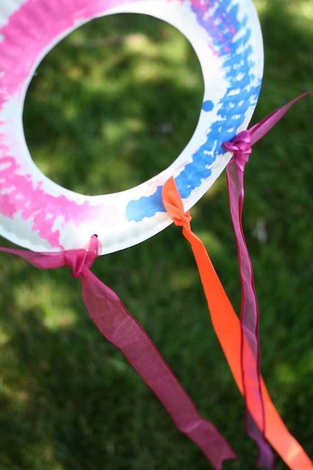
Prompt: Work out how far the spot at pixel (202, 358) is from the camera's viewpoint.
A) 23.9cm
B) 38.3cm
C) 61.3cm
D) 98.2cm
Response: C) 61.3cm

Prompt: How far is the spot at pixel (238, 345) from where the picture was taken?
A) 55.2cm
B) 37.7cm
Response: A) 55.2cm

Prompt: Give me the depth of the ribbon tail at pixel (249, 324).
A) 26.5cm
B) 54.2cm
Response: B) 54.2cm

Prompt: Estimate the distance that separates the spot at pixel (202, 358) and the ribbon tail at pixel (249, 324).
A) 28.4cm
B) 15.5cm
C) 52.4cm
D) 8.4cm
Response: D) 8.4cm

